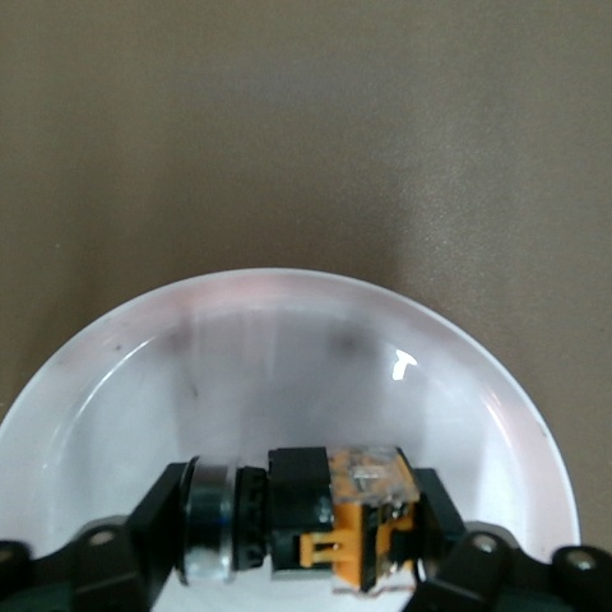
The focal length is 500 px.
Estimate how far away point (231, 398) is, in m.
0.16
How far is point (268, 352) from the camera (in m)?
0.16
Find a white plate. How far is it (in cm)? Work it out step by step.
Location: (244, 362)
Edge pixels: (10, 411), (538, 415)
Apparent size = sqrt((538 - 10)**2 + (415 - 411)**2) = 528 px
Physical size ~ 16.0 cm
Distance = focal length * physical size / apparent size = 500 * 16.0 / 528 = 15.2 cm
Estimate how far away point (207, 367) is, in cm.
15.8
